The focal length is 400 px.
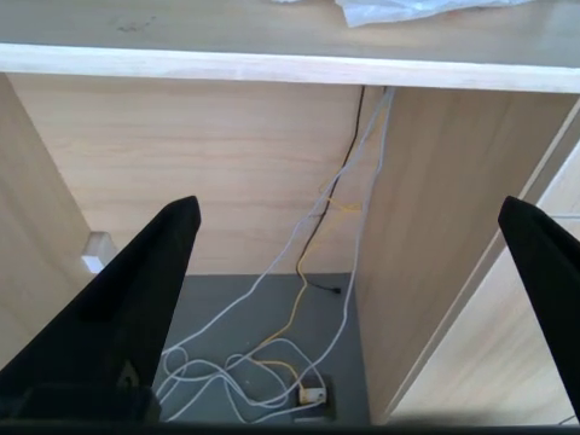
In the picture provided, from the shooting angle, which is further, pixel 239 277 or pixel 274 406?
pixel 239 277

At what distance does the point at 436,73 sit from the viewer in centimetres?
27.2

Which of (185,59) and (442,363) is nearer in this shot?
(185,59)

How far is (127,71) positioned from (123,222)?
89.9 centimetres

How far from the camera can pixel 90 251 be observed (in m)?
1.085

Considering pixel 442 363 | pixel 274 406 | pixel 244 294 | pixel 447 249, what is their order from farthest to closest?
pixel 244 294, pixel 274 406, pixel 442 363, pixel 447 249

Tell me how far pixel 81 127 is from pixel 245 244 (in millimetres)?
499

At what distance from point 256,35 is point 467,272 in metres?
0.381

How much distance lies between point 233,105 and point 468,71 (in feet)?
2.080

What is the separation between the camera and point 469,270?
483 millimetres

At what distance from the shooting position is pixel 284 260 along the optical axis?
1.207 metres

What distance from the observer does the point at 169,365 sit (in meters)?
1.092

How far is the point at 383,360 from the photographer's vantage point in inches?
34.38

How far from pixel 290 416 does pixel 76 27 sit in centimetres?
98.2

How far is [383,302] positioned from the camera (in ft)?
2.862

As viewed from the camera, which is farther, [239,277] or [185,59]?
[239,277]

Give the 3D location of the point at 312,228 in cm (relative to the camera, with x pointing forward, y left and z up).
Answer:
(110.6, -6.4, -3.4)

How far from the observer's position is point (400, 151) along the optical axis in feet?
2.462

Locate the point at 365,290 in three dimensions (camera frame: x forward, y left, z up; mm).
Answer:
(1048, -203, -198)

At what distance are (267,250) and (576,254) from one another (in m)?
1.089

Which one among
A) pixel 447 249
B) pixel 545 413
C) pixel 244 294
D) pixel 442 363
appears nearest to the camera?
pixel 447 249

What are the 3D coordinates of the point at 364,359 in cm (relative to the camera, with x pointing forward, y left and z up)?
(107.0, -20.5, -39.2)

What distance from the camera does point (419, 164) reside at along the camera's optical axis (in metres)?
0.651
